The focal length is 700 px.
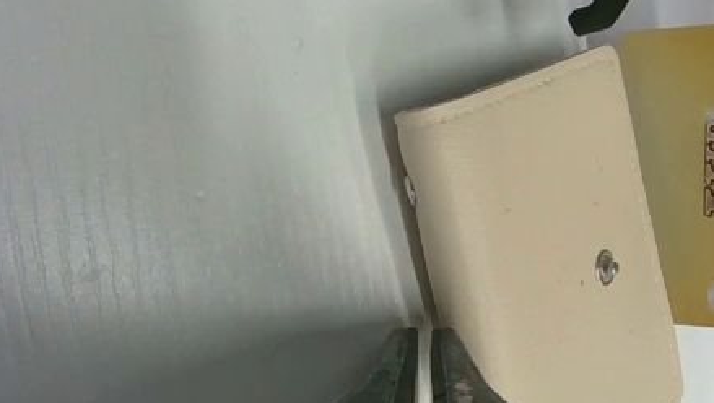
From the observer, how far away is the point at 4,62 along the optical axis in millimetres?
106

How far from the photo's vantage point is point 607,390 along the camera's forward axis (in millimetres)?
166

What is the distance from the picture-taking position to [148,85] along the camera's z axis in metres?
0.118

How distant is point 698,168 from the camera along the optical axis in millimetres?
179

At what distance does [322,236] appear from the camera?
138 mm

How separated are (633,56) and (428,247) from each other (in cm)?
8.1

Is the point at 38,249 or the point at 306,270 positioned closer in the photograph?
the point at 38,249

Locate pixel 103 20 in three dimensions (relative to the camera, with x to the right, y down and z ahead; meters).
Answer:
(-0.038, -0.028, 0.114)

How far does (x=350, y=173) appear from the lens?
0.143 m

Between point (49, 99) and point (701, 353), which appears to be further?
point (701, 353)

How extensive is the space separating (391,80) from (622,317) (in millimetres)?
83

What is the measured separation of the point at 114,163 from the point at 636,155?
0.125 metres

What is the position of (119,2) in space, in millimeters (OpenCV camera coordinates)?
(-36, -31, 116)

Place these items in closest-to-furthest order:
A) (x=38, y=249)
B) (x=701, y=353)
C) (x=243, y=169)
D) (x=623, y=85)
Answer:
(x=38, y=249) → (x=243, y=169) → (x=623, y=85) → (x=701, y=353)

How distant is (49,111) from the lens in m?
0.109

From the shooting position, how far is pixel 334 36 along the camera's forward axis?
0.140 metres

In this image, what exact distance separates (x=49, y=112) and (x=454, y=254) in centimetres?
7.5

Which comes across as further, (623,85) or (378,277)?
(623,85)

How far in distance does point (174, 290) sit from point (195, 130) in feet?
0.089

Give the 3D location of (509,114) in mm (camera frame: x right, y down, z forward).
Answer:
(32, -18, 147)

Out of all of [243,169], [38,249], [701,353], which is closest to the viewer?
[38,249]

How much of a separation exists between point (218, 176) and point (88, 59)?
2.7 cm

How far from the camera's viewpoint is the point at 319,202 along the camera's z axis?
13.8 centimetres
